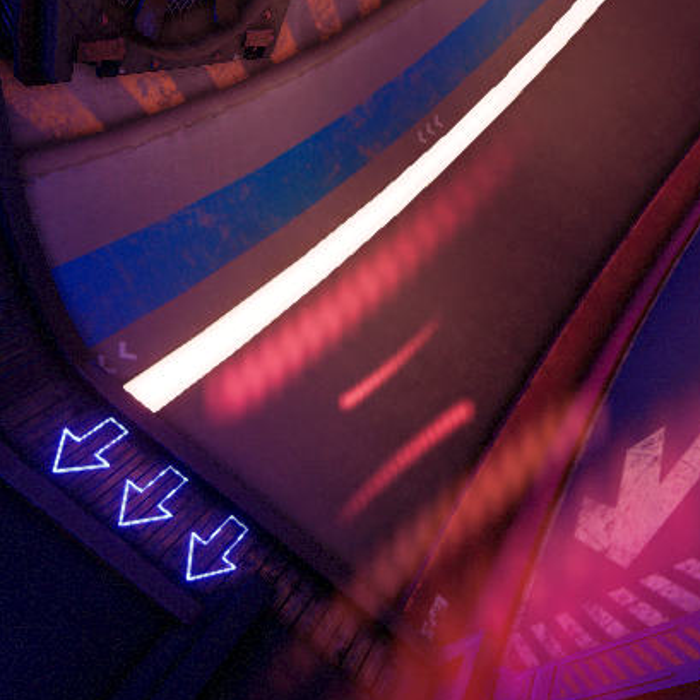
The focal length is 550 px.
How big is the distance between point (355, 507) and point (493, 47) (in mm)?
17683

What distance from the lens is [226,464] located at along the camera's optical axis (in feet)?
37.3

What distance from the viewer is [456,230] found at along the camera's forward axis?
1815cm

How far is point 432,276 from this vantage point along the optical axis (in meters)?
17.0

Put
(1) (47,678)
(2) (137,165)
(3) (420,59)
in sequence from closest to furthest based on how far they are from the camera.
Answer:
(1) (47,678)
(2) (137,165)
(3) (420,59)

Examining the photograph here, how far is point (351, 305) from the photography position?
15.4 metres

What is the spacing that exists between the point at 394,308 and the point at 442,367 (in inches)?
85.6

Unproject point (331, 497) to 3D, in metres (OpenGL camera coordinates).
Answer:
(-0.39, -3.28, -11.86)

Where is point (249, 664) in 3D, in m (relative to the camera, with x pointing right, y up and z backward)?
(-1.56, -4.93, -8.24)

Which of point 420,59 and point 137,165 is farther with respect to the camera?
point 420,59

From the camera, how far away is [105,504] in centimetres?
938

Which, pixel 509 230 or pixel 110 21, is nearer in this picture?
pixel 110 21

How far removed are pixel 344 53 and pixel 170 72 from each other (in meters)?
5.58

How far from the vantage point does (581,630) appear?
7323 millimetres

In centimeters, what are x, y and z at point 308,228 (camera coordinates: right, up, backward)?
(-106, 326, -1568)

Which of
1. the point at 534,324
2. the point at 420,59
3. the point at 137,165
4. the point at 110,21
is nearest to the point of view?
the point at 110,21

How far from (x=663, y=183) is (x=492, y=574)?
16.9 meters

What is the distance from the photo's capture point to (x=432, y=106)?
19264mm

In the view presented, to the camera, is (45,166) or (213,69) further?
(213,69)

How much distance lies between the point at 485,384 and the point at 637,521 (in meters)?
7.62

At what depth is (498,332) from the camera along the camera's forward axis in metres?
16.7

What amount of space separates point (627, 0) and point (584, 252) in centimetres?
1165

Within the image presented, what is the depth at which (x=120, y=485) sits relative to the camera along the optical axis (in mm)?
9689
